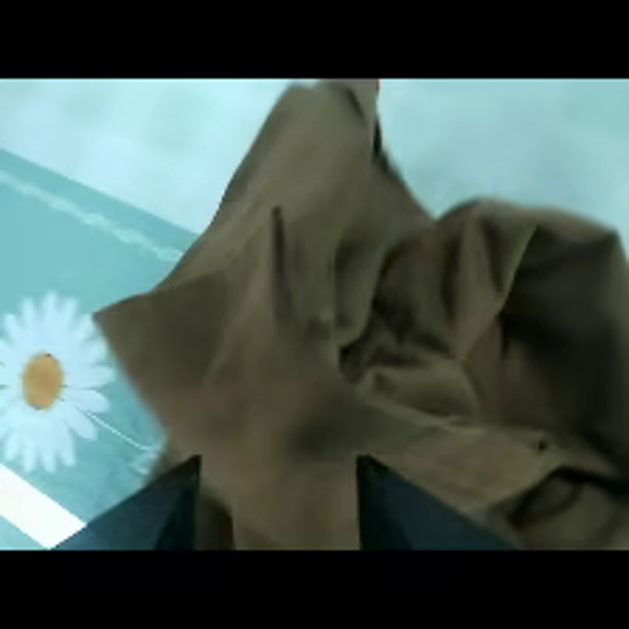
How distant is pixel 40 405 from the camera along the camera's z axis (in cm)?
45.6

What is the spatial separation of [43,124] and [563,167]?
0.35 metres

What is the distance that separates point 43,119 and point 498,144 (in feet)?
1.06

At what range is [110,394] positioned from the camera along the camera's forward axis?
0.42 metres

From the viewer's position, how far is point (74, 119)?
1.492ft

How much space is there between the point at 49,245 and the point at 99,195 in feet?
0.18

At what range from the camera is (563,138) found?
1.005 ft

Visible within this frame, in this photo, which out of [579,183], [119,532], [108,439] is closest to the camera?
[119,532]

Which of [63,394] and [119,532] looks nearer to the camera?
[119,532]

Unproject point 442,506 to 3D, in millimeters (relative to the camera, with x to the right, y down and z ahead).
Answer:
(41, 38, 157)

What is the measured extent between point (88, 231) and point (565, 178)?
0.30 metres

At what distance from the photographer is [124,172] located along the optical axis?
429mm

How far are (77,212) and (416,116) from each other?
240 millimetres

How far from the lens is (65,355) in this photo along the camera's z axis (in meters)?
0.45

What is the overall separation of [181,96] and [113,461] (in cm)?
24.0

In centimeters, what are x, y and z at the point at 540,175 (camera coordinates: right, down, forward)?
(12.8, -8.3, 30.9)

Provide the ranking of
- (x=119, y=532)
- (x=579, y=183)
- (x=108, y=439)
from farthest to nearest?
(x=108, y=439) → (x=579, y=183) → (x=119, y=532)

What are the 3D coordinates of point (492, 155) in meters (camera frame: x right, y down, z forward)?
(0.109, -0.096, 0.320)

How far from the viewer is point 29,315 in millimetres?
464

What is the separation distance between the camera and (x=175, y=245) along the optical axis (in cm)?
40.4

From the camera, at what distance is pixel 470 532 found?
0.465ft

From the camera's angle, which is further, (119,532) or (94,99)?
(94,99)

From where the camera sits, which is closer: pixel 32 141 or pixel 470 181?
pixel 470 181
